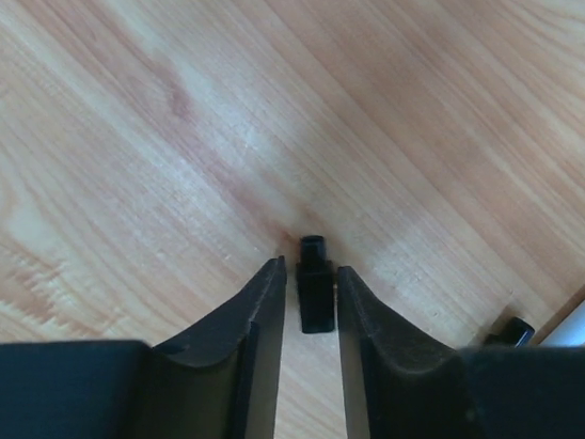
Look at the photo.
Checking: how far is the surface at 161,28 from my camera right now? 133 mm, roughly.
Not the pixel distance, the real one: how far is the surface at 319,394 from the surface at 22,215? 129 mm
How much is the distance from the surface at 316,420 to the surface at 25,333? Roughly 119 mm.
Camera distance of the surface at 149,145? The surface at 149,145 sits about 143 mm away.
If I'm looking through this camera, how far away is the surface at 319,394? I'd say 166 mm.
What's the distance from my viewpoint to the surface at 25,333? It's 163 mm away.
